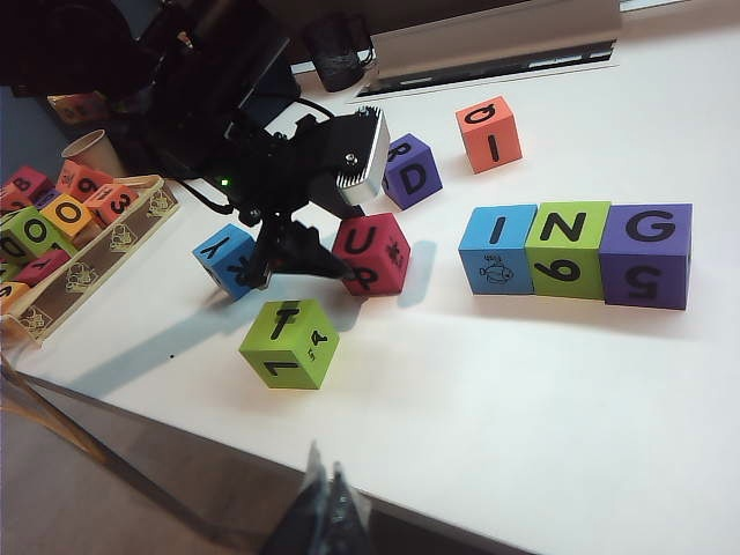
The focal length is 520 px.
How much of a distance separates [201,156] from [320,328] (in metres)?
0.160

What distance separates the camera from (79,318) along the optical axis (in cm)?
64.0

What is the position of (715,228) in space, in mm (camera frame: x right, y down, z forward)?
(250, -35, 390)

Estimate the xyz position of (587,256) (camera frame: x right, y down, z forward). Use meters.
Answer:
(0.142, -0.013, 0.354)

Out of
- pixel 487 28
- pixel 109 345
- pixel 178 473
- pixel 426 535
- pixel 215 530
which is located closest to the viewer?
pixel 426 535

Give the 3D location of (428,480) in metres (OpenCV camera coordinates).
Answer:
(0.032, 0.128, 0.329)

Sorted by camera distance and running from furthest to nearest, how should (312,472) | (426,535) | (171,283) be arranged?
(171,283) → (312,472) → (426,535)

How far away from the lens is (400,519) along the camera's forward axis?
331 millimetres

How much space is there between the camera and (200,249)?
54.9cm

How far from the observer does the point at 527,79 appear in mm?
668

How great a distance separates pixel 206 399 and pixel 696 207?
43.0 cm

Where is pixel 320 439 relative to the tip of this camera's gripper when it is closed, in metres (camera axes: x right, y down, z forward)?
(-0.031, 0.082, 0.286)

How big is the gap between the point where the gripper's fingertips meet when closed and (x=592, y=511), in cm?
24.2

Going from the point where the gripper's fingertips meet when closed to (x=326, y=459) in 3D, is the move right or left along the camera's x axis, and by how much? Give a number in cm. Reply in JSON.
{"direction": "left", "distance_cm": 2.6}

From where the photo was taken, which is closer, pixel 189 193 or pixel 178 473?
pixel 189 193

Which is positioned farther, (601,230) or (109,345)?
(109,345)

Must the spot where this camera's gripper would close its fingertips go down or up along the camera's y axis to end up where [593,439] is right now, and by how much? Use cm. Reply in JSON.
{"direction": "down", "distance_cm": 6.0}

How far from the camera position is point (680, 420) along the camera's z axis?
0.987 ft

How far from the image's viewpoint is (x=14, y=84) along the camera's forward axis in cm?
29.9

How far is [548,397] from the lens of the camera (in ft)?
1.117

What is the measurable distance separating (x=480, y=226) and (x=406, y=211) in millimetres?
155

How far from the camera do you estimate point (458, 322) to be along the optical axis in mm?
415

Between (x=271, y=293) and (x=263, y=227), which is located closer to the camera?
(x=263, y=227)

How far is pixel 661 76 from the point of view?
0.560 m

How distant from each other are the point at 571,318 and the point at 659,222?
3.38 inches

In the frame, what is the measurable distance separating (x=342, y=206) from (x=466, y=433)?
0.213m

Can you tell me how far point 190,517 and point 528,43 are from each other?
1.250m
